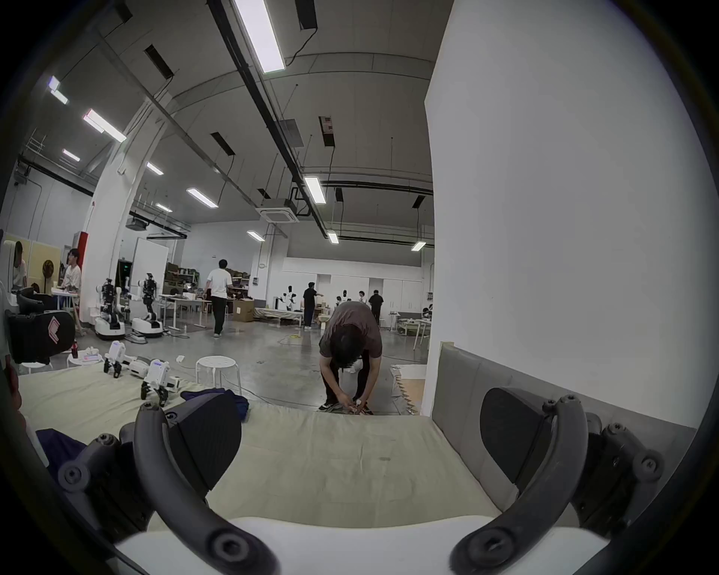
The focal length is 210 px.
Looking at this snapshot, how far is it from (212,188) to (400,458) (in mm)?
10074

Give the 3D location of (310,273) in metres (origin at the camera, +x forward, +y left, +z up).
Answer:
(9.117, 2.158, 0.624)

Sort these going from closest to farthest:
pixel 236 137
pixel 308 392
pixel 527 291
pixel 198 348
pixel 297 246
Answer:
pixel 527 291 < pixel 308 392 < pixel 198 348 < pixel 236 137 < pixel 297 246

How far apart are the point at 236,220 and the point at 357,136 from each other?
814.1 cm

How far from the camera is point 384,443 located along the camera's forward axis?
0.671 metres

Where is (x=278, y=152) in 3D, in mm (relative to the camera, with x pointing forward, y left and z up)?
(5374, 2491, 4144)

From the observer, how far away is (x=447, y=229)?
1.226 m

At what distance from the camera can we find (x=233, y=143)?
15.261 feet

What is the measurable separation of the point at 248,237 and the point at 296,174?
6796 mm

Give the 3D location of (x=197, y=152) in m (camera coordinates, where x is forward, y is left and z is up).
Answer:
(3.408, 3.878, 3.243)

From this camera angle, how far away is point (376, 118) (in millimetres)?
4076

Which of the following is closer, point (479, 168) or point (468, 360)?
point (468, 360)

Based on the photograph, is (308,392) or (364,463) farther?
(308,392)

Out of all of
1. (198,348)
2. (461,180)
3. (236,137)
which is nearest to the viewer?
(461,180)

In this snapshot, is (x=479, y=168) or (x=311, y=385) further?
(x=311, y=385)

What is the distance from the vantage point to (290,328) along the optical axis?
6.828 m

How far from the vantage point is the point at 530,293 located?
48.9 cm

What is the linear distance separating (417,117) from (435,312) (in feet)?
16.196

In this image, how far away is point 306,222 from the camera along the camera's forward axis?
370.29 inches

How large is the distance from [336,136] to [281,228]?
220.85 inches

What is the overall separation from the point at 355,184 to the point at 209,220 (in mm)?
9822

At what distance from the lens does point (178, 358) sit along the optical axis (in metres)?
2.105

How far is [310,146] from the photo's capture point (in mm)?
5174
